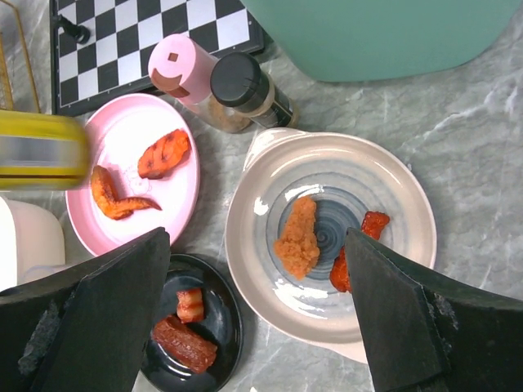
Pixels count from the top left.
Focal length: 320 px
Q: Does pushing the gripper 9 centimetres ahead make its fingertips undershoot the pink-lidded jar at <181, 65>?
A: Yes.
Q: From the viewpoint of the camera, is the yellow bottle at <44, 147> to the right or left of the pink-lidded jar at <181, 65>?
A: left
Q: For the pink-lidded jar at <181, 65> to reach the yellow bottle at <44, 147>, which vertical direction in the image does it need to move?
A: down
Q: If the yellow bottle at <44, 147> were pushed to the pink-lidded jar at <181, 65>, would it move closer to the viewer or farther from the viewer?
A: farther
